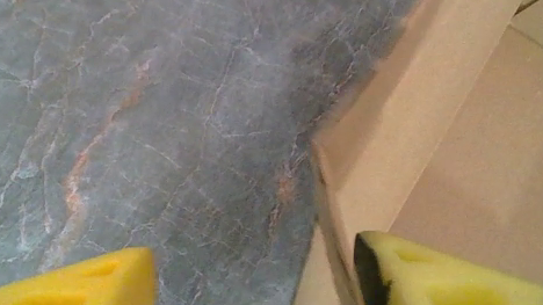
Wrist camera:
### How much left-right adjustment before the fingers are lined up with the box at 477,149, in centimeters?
Centering the tool tip on the box at 477,149 calls for a sideways translation of 13.5 cm right.

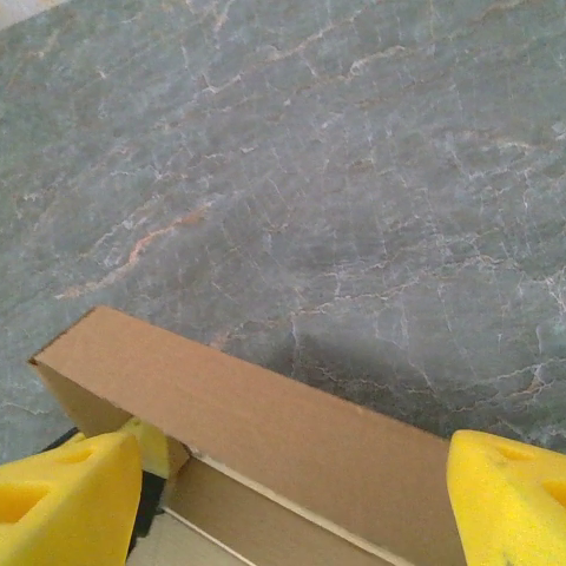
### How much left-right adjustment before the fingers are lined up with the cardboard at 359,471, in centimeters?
Centering the tool tip on the cardboard at 359,471 calls for a sideways translation of 2.1 cm right.

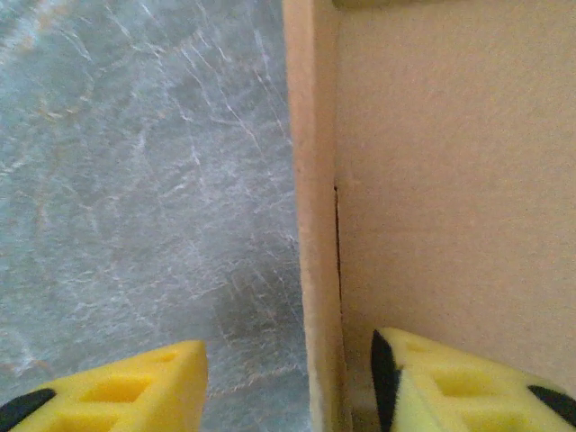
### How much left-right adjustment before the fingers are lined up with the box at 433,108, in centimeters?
Centering the tool tip on the box at 433,108 calls for a sideways translation of 4.0 cm right.

